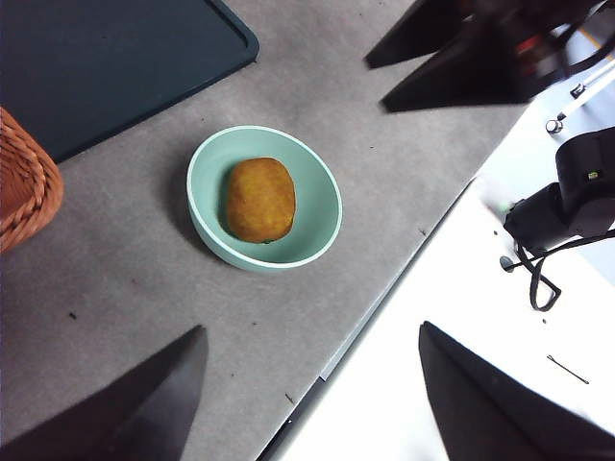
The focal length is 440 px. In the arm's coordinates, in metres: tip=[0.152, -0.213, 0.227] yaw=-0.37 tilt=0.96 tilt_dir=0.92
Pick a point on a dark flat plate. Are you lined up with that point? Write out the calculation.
Dark flat plate: pixel (106, 57)
Going straight down, the gripper lands at: (200, 429)
Error right in the picture ≈ -0.121 m
Error up in the picture ≈ 0.284 m
Picture right, in the arm's axes = (cos(yaw), sin(yaw)) = (cos(-0.37), sin(-0.37)) = (0.932, -0.362)
Picture up, in the arm's axes = (-sin(yaw), cos(yaw)) = (0.362, 0.932)
Move = error right × picture right + error up × picture up = -0.121 × (0.932, -0.362) + 0.284 × (0.362, 0.932) = (-0.010, 0.308) m
New position = tip + move = (0.152, -0.213) + (-0.010, 0.308) = (0.142, 0.095) m
Length of the move = √((-0.010)² + 0.308²) = 0.308 m
Lined up (within 0.02 m)? 0.308 ≥ 0.02, so no
